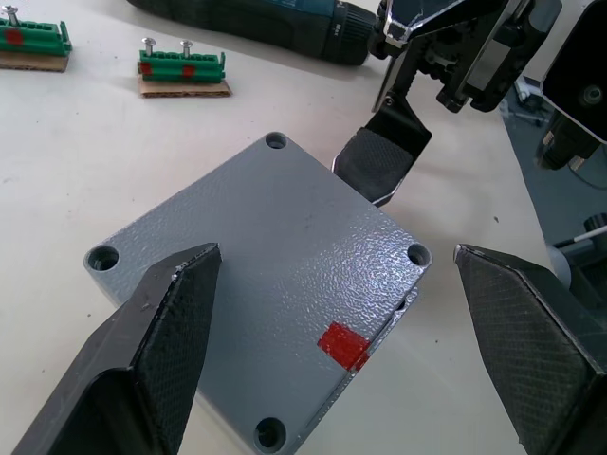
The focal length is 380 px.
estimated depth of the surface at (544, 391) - 6.5 cm
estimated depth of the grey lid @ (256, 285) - 10.4 cm
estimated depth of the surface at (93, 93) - 20.4 cm
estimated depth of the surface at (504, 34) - 12.8 cm
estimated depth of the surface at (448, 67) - 15.6 cm
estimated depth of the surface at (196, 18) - 24.5 cm
